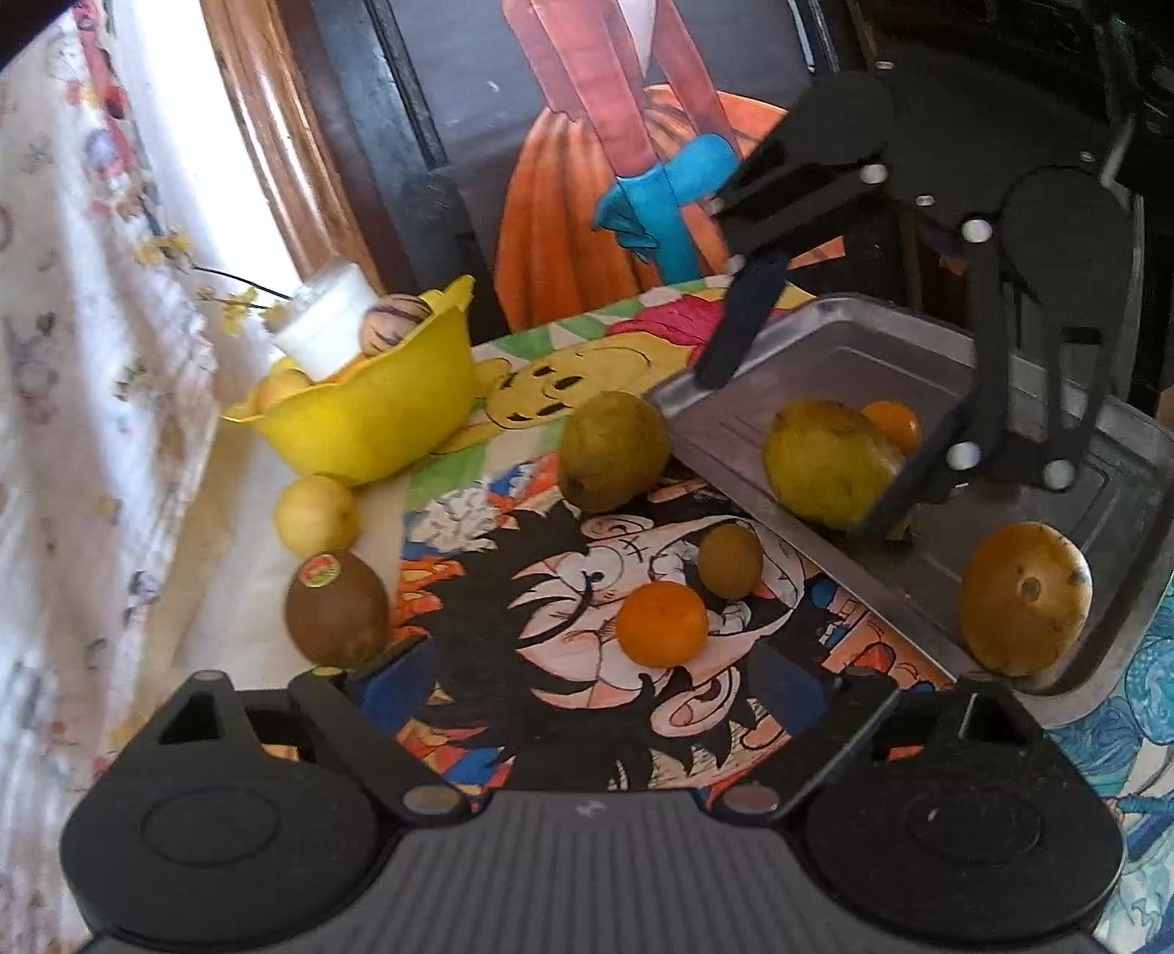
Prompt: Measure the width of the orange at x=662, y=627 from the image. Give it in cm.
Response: 3.3 cm.

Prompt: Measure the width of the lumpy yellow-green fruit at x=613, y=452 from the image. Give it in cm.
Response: 5.2 cm.

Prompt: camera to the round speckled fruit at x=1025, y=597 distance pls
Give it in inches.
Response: 4.9 in.

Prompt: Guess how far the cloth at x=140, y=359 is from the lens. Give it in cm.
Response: 23.9 cm.

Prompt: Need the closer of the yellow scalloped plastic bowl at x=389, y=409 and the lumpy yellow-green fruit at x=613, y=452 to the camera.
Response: The lumpy yellow-green fruit.

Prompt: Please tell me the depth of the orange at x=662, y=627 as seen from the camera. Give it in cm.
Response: 18.5 cm.

